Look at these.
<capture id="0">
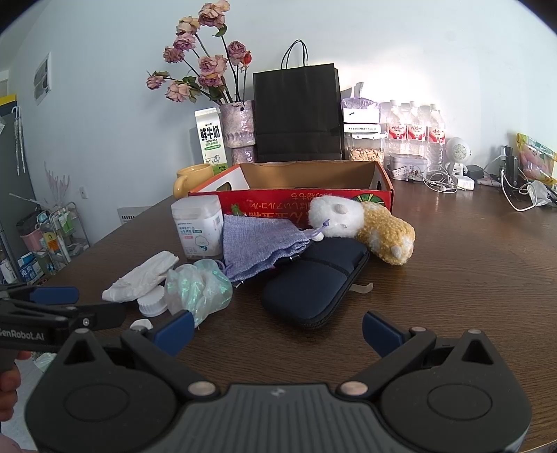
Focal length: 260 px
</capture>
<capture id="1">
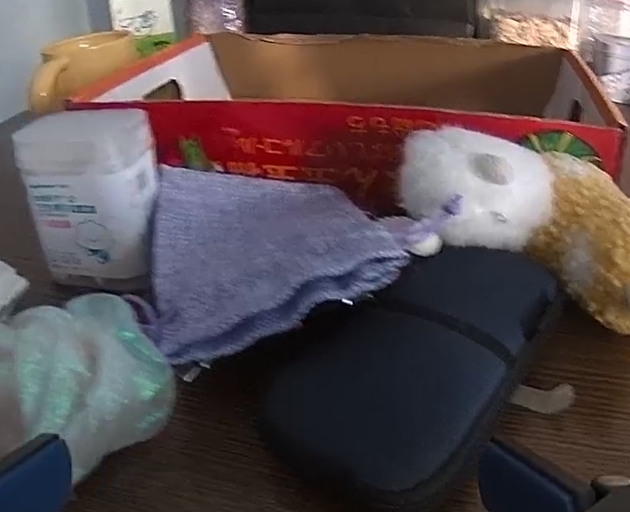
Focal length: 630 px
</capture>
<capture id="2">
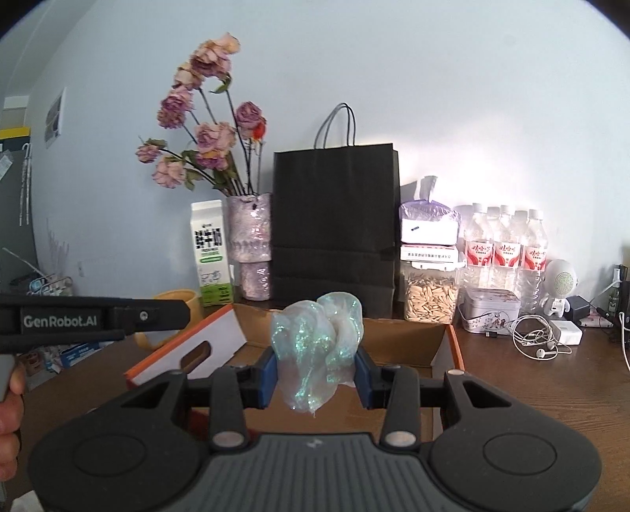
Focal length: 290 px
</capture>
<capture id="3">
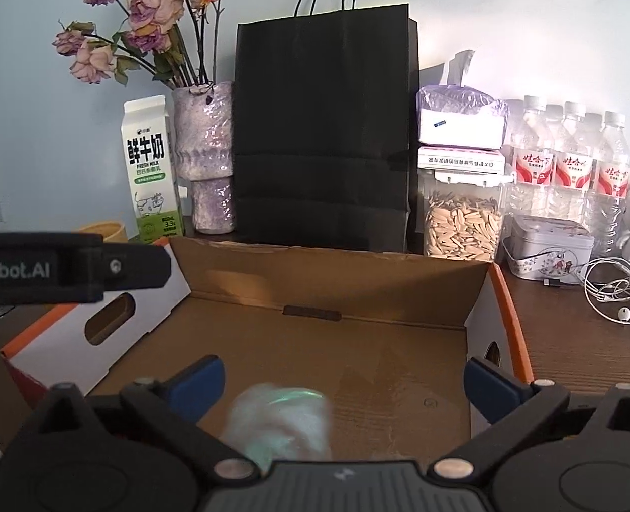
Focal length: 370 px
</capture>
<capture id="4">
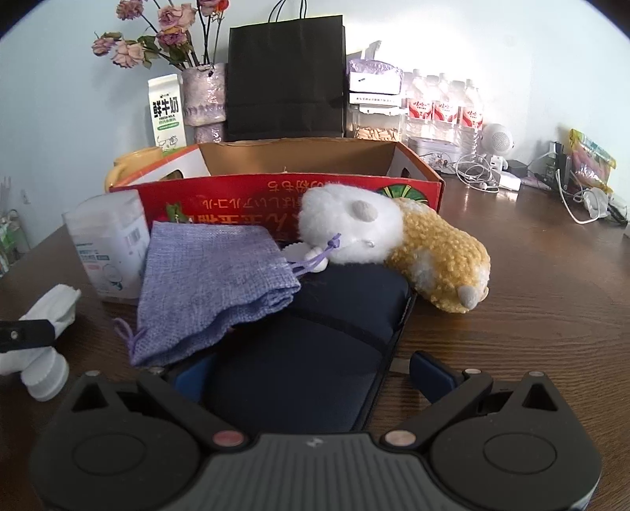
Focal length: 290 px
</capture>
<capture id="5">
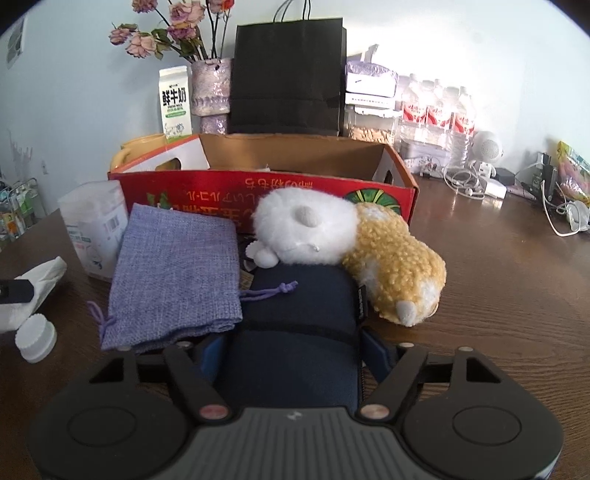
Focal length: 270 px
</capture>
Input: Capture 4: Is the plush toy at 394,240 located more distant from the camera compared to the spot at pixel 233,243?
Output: no
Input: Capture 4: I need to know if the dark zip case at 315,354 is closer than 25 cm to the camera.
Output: yes
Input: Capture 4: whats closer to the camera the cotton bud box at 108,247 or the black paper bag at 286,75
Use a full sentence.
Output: Between the cotton bud box at 108,247 and the black paper bag at 286,75, the lens is nearest to the cotton bud box.
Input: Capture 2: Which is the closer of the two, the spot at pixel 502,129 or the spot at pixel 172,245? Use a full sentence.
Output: Between the spot at pixel 502,129 and the spot at pixel 172,245, the one more in the foreground is the spot at pixel 502,129.
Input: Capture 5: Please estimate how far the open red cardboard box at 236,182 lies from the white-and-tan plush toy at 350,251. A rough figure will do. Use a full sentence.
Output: Measured in 3D, the distance from the open red cardboard box at 236,182 to the white-and-tan plush toy at 350,251 is 12 cm.
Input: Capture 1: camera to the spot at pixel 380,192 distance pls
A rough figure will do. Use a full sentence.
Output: The spot at pixel 380,192 is at a depth of 34 cm.
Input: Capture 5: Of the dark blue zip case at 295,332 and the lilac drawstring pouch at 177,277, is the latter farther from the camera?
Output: yes
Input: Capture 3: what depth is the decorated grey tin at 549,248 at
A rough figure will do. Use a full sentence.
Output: From where the picture was taken, the decorated grey tin at 549,248 is about 39 cm away.
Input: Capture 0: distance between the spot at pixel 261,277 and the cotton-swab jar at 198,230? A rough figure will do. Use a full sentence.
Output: The actual distance between the spot at pixel 261,277 and the cotton-swab jar at 198,230 is close to 11 cm.
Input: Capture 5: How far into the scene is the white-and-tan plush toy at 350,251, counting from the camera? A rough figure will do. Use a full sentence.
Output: The distance between the lens and the white-and-tan plush toy at 350,251 is 17 cm.
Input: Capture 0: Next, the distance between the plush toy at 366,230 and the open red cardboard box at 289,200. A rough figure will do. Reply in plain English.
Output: Straight-line distance, the plush toy at 366,230 to the open red cardboard box at 289,200: 13 cm.
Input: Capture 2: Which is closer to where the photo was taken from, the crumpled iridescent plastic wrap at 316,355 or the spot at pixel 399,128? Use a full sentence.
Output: From the camera's viewpoint, the closer of the crumpled iridescent plastic wrap at 316,355 and the spot at pixel 399,128 is the crumpled iridescent plastic wrap at 316,355.
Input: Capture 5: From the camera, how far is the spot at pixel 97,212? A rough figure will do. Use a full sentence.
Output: The distance between the lens and the spot at pixel 97,212 is 17 cm.
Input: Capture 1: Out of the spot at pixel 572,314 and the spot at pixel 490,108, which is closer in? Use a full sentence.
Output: Of the spot at pixel 490,108 and the spot at pixel 572,314, the one nearer the lens is the spot at pixel 572,314.
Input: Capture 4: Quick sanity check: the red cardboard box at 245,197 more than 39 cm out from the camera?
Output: no
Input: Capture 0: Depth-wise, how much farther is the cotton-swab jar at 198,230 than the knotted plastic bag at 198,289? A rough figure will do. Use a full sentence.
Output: The depth offset of the cotton-swab jar at 198,230 relative to the knotted plastic bag at 198,289 is 11 cm.
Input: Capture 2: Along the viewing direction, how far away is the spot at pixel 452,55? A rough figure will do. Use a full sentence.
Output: Looking through the camera, the spot at pixel 452,55 is about 43 cm away.
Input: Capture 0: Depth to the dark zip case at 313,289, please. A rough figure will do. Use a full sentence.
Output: In camera coordinates, the dark zip case at 313,289 has a depth of 24 cm.
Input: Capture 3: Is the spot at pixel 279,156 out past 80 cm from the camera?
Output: no
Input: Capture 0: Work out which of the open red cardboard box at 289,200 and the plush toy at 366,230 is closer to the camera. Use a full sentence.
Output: In the depth comparison of the open red cardboard box at 289,200 and the plush toy at 366,230, the closer one is the plush toy.
